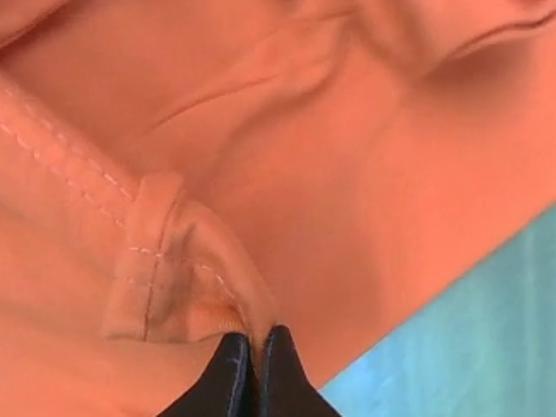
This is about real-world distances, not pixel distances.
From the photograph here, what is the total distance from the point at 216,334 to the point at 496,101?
110 mm

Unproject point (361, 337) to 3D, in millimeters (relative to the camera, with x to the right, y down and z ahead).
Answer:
(26, 40, 206)

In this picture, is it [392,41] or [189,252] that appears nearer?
[189,252]

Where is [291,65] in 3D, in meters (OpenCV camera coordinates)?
(0.004, -0.041, 0.195)

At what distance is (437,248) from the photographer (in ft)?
0.67

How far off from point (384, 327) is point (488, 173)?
0.184ft

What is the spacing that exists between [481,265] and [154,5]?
12.5cm

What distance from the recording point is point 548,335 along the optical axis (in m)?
0.21

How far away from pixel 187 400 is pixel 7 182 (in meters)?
0.08

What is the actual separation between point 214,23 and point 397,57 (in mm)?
53

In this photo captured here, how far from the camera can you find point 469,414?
0.21 metres

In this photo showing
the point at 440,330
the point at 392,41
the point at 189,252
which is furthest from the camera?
the point at 440,330

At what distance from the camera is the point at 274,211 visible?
0.653 ft

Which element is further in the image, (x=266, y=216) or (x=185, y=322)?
(x=266, y=216)

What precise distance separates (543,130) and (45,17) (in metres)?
0.15

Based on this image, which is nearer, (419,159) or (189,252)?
(189,252)

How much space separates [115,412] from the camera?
0.638ft

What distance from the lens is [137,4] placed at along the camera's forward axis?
19.6 centimetres

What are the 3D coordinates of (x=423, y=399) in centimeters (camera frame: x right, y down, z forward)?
(4.7, 6.2, 21.4)

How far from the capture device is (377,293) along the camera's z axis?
204mm

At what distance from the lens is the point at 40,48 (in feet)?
0.65

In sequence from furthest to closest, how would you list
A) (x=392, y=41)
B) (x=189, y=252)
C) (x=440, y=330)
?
(x=440, y=330)
(x=392, y=41)
(x=189, y=252)

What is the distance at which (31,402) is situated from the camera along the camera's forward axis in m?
0.20
